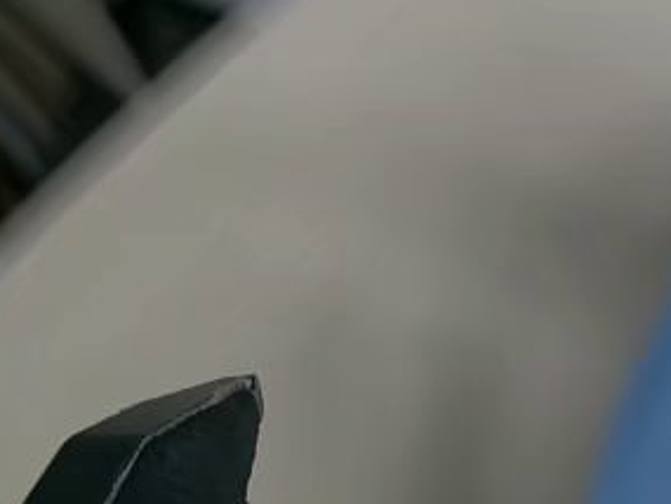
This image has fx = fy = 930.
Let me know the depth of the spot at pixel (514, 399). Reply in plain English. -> The spot at pixel (514, 399) sits about 0.161 m away.
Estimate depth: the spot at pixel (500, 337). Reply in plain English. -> About 0.169 m from the camera.
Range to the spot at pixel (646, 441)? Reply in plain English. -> 0.134 m, roughly.
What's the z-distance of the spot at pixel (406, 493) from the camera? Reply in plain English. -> The depth is 0.155 m.
